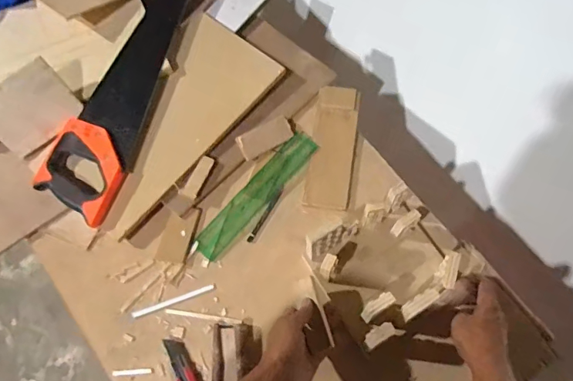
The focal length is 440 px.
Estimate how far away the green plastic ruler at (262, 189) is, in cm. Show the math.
Edges: (311, 138), (202, 257)
Physical size ≈ 26.6 cm
Apparent size = sqrt((311 - 202)^2 + (257 - 138)^2) = 161 px
Depth = focal length * physical size / apparent size = 440 * 26.6 / 161 = 72.7 cm
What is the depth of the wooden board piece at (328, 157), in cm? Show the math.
Edges: (340, 87), (325, 210)
Physical size ≈ 21.0 cm
Apparent size = sqrt((340 - 325)^2 + (210 - 87)^2) = 124 px
Depth = focal length * physical size / apparent size = 440 * 21.0 / 124 = 74.5 cm
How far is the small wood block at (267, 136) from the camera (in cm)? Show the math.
Edges: (240, 152), (290, 123)
Physical size ≈ 9.8 cm
Apparent size = sqrt((290 - 240)^2 + (152 - 123)^2) = 58 px
Depth = focal length * physical size / apparent size = 440 * 9.8 / 58 = 74.3 cm
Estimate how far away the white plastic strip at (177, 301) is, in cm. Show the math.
Edges: (130, 316), (215, 287)
Physical size ≈ 13.5 cm
Apparent size = sqrt((215 - 130)^2 + (316 - 287)^2) = 90 px
Depth = focal length * physical size / apparent size = 440 * 13.5 / 90 = 66.0 cm
